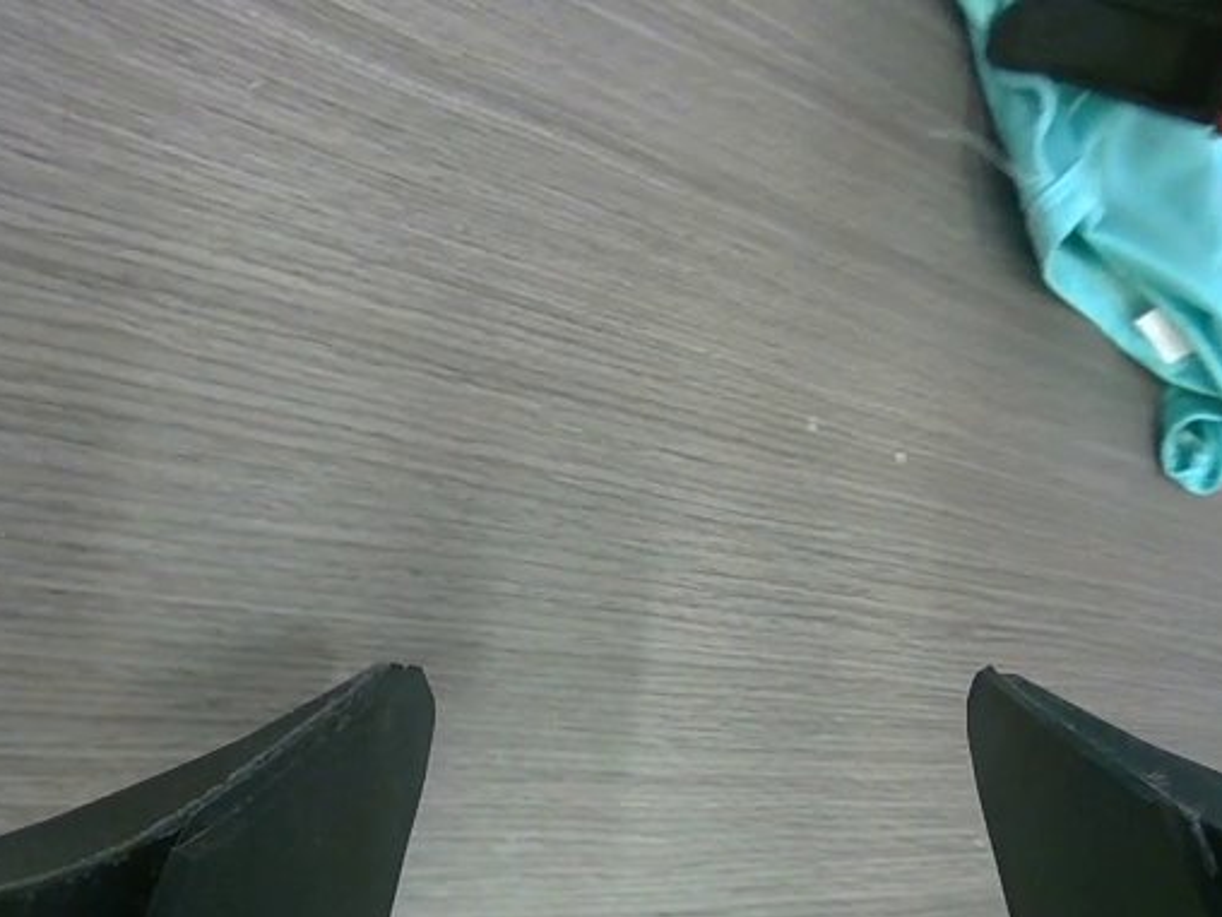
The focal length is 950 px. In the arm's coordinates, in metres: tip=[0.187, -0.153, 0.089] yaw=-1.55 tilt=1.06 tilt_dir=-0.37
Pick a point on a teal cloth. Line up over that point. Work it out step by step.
Teal cloth: pixel (1189, 222)
Going straight down, the gripper lands at: (507, 681)
Error right in the image: about 0.211 m
Error up in the image: about 0.145 m
Image right, in the arm's axes = (cos(yaw), sin(yaw)) = (cos(-1.55), sin(-1.55)) = (0.021, -1.000)
Image up, in the arm's axes = (-sin(yaw), cos(yaw)) = (1.000, 0.021)
Move = error right * image right + error up * image up = 0.211 * (0.021, -1.000) + 0.145 * (1.000, 0.021) = (0.149, -0.208) m
New position = tip + move = (0.187, -0.153) + (0.149, -0.208) = (0.336, -0.361) m
Length of the move = sqrt(0.149^2 + (-0.208)^2) = 0.256 m
Lined up before the move (within 0.02 m)? 0.256 >= 0.02, so no
